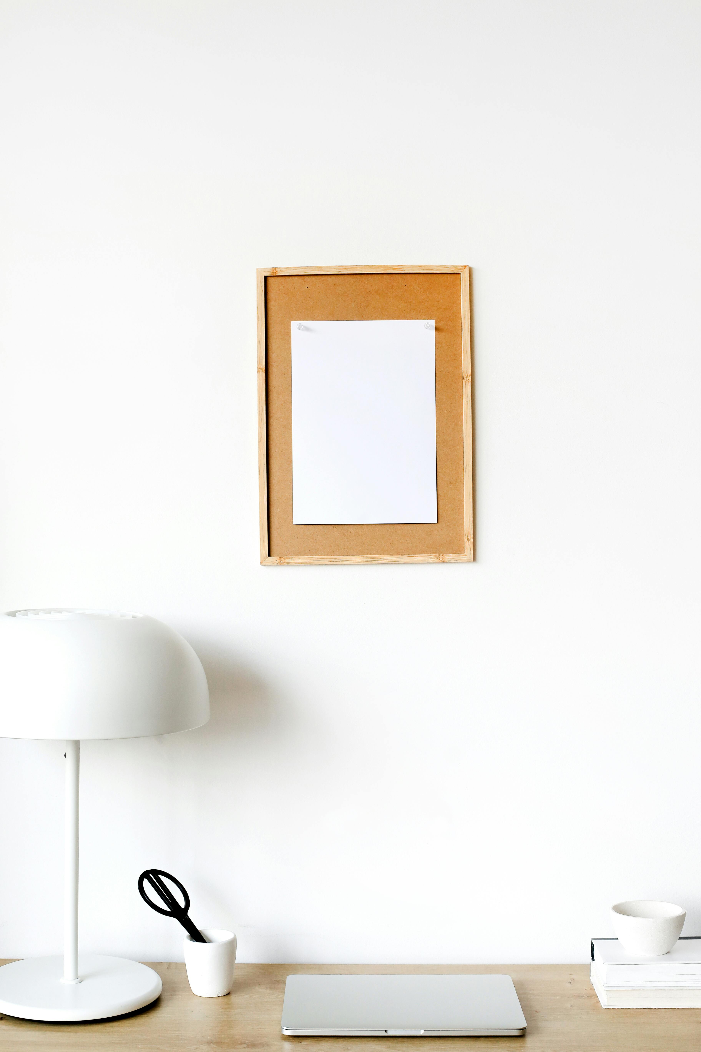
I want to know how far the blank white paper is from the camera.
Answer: 1.74 m.
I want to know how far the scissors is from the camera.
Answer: 1.62 m.
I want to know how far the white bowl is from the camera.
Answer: 1.58 m.
